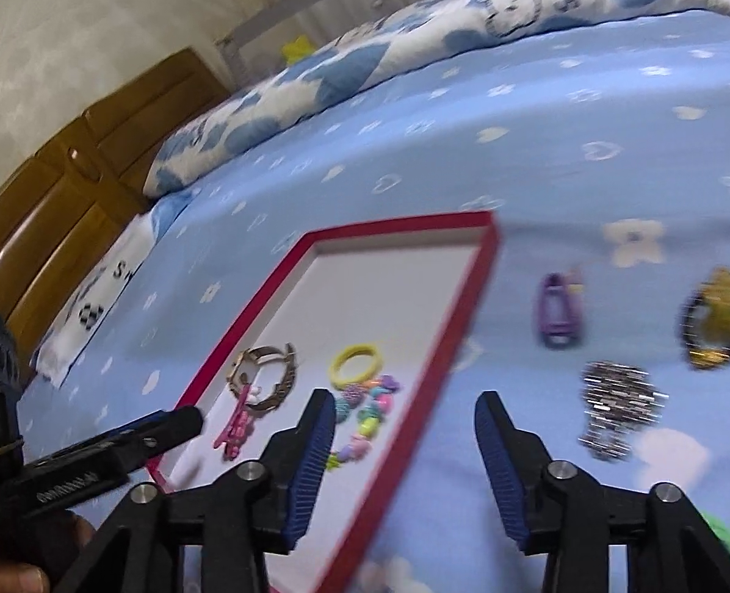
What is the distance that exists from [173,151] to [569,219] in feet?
4.681

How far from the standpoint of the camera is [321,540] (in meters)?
0.174

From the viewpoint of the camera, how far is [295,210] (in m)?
0.528

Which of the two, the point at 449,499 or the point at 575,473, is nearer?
the point at 575,473

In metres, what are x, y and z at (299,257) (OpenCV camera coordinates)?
(-0.069, -0.041, 0.391)

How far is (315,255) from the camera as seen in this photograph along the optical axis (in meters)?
0.402

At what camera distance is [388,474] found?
0.561 feet

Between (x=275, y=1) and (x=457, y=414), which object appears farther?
(x=275, y=1)

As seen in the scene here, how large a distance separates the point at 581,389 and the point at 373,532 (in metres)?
0.129

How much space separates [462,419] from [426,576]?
87 mm

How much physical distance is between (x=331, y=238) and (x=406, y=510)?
0.280 m

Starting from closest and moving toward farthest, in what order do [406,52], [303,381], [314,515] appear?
[314,515], [303,381], [406,52]

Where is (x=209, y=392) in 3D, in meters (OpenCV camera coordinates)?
(-0.142, 0.086, 0.313)

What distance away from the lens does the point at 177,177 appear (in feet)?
3.980

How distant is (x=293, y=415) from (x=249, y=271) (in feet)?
0.859

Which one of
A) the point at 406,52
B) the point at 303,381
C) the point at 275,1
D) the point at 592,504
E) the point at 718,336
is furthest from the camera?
the point at 275,1

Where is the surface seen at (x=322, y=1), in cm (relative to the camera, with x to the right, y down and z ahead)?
(-21.9, -127.8, 125.7)

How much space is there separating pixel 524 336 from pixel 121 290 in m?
0.976

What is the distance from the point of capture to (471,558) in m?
0.132

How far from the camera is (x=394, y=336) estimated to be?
0.859ft

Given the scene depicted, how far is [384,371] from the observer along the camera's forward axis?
0.800 ft

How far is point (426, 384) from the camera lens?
19.5 cm

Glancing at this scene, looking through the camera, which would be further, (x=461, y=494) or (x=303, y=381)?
(x=303, y=381)
